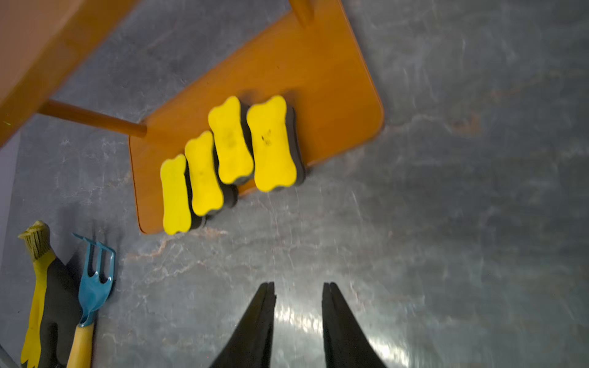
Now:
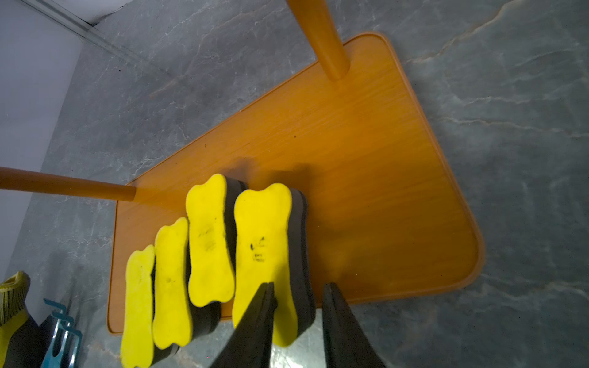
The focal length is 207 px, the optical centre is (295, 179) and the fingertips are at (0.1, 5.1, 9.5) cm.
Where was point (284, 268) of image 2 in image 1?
[285, 144]
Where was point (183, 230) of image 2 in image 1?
[208, 139]
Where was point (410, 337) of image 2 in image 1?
[350, 165]
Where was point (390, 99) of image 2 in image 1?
[339, 35]
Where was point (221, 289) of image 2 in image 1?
[244, 168]
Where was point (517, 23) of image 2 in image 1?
out of view
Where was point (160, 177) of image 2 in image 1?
[168, 114]
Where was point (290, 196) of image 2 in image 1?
[285, 101]
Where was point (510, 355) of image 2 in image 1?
[395, 155]
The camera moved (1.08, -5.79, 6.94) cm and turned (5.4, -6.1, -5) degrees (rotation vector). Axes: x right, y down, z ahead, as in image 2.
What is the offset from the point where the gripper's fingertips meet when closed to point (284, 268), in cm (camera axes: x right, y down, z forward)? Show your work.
Match in image 1: (285, 144)
Lens distortion: small, but non-square pixels can throw off triangulation
Depth ≈ 9.6 cm
Right of the camera ≈ -0.5 cm
Down from the camera ≈ 3.9 cm
Offset = (right, down, depth) − fingertips = (-0.5, 3.9, 9.6) − (0.1, 5.1, 9.5) = (-0.6, -1.2, 0.1) cm
Would the fingertips close on that exact spot? maybe
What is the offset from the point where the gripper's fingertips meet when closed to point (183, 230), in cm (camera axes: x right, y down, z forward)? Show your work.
Match in image 1: (208, 139)
Lens distortion: small, but non-square pixels can throw off triangulation
Depth ≈ 13.6 cm
Right of the camera ≈ -7.4 cm
Down from the camera ≈ 3.2 cm
Offset = (right, down, depth) − fingertips = (-7.4, 3.2, 13.6) − (0.1, 5.1, 9.5) = (-7.5, -1.9, 4.1) cm
Would the fingertips close on that exact spot? no
